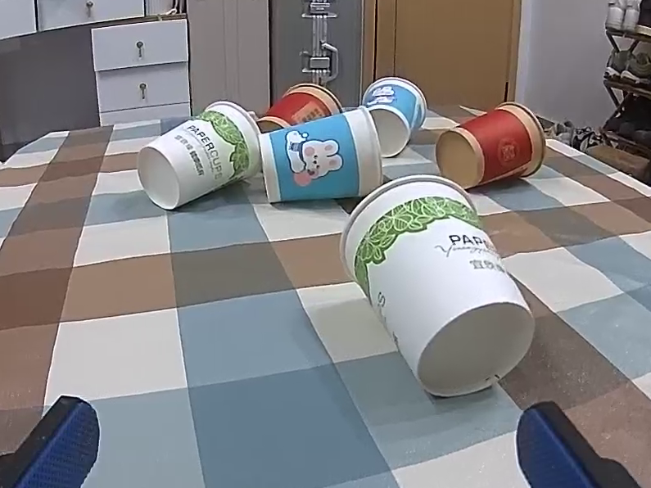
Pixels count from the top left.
Q: How long is the blue bunny cup at (326,157) in millimetres?
A: 87
Q: check: width of the blue bunny cup at (326,157) < 46mm?
A: no
Q: Depth to the blue bunny cup at (326,157), please. [millimetres]
A: 361
